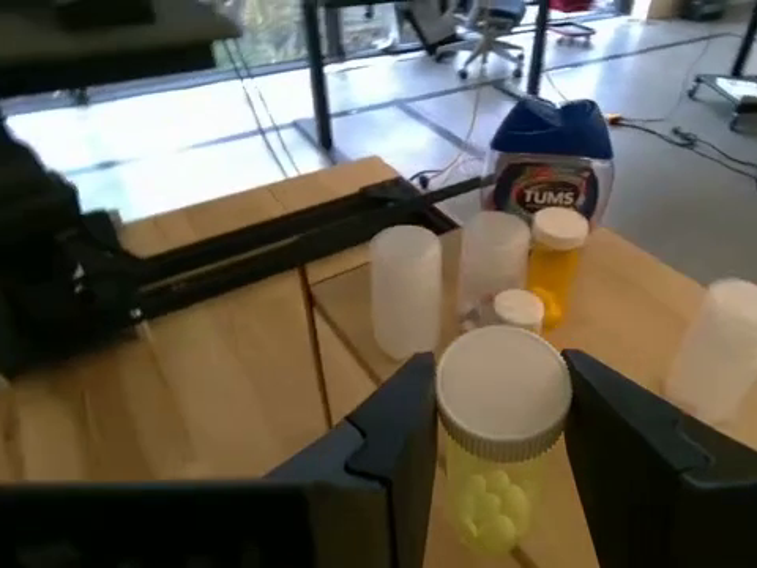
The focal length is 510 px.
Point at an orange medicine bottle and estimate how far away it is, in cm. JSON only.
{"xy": [559, 223], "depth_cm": 24.6}
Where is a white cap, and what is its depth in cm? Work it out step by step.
Pixel: (502, 384)
Edges: (503, 325), (503, 461)
Apparent size = 461 − 325 = 136 px
Physical size ≈ 2.7 cm
Distance = focal length × physical size ÷ apparent size = 510 × 2.7 ÷ 136 = 10.1 cm
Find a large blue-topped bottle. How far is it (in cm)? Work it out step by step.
Pixel: (551, 149)
Edges: (488, 156), (613, 164)
Apparent size = √((613 − 488)² + (164 − 156)²) = 125 px
Physical size ≈ 7.1 cm
Distance = focal length × physical size ÷ apparent size = 510 × 7.1 ÷ 125 = 29.0 cm
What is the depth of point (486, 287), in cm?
24.5
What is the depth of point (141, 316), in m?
0.450
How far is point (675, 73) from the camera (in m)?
3.812
